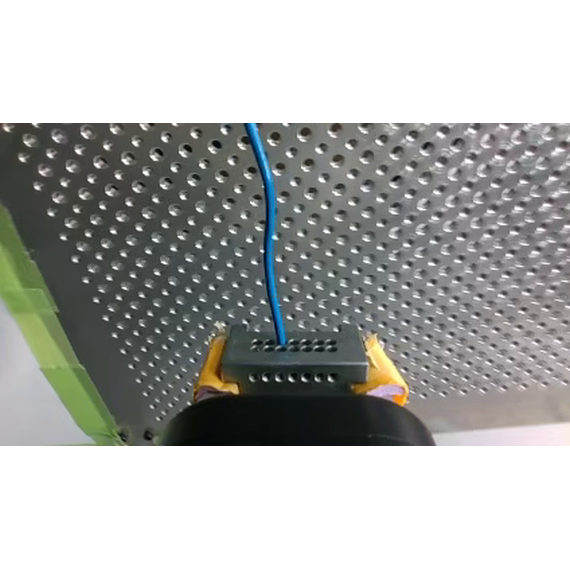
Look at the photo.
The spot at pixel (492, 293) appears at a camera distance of 343 mm.
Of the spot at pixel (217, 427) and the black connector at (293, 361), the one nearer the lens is the spot at pixel (217, 427).
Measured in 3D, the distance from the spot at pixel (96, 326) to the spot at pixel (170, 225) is 128 mm.
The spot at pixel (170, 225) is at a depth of 307 mm.
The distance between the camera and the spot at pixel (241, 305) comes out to 351 mm.
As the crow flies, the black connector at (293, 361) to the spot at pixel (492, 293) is 288 mm.
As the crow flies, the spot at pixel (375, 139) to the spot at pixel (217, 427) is 241 mm.
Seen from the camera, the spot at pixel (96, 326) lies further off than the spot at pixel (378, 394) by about 248 mm.
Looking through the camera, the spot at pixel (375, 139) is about 269 mm away.
